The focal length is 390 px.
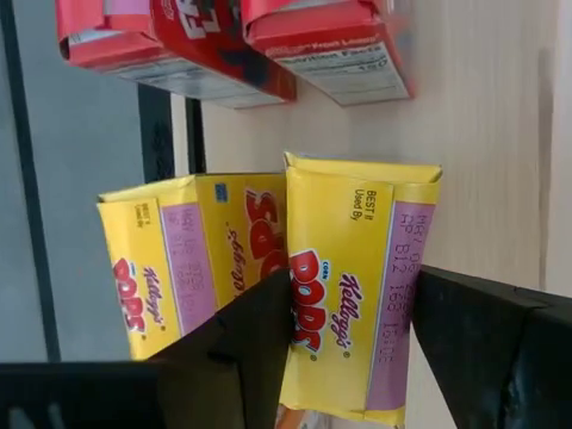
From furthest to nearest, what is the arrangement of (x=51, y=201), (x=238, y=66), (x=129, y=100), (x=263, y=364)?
(x=51, y=201) > (x=129, y=100) > (x=238, y=66) > (x=263, y=364)

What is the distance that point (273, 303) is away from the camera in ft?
0.274

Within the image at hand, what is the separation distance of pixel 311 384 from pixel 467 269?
0.141 m

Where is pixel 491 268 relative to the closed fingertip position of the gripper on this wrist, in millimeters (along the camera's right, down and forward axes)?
(94, 9, 94)

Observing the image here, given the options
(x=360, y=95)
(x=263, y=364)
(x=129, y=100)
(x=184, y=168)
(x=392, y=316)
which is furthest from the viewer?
(x=129, y=100)

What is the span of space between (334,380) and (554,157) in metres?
0.209

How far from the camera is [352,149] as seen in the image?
0.736ft

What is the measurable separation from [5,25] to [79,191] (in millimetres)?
674

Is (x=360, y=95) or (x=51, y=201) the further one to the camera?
(x=51, y=201)

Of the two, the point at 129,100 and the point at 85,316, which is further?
the point at 85,316

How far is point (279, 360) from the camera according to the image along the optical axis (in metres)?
0.084

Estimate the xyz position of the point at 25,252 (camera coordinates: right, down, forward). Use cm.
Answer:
(-104.1, 15.1, 161.0)

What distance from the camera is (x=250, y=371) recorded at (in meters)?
0.064

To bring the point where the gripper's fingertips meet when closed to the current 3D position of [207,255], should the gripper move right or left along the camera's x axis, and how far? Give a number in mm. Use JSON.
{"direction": "left", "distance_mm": 43}

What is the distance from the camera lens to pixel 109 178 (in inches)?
55.68

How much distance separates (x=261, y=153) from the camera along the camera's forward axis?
9.65 inches

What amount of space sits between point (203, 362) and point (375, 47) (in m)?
0.102

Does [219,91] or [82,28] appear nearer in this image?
[82,28]

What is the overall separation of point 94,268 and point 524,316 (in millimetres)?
1629

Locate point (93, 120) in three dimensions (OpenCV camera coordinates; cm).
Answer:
(-67.6, -33.0, 140.8)

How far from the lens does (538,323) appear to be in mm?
55

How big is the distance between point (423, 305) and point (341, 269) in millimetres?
21

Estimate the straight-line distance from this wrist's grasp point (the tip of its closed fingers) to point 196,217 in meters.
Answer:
0.052

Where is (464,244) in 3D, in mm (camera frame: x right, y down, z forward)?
(99, 17, 207)

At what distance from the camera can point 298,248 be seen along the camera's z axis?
0.099 m

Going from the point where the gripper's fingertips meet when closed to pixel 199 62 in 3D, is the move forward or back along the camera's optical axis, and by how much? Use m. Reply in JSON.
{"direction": "forward", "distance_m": 0.037}

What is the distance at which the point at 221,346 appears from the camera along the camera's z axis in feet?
0.207
